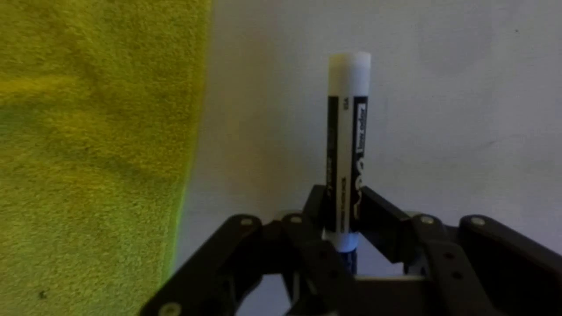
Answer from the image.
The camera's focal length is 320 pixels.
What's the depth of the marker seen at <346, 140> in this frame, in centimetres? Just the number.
14.0

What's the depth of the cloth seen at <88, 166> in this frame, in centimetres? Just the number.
19.3

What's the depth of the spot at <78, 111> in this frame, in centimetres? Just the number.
18.7

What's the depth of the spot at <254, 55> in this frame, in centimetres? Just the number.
17.6

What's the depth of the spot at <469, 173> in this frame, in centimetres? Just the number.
18.1

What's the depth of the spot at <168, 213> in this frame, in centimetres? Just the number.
19.8

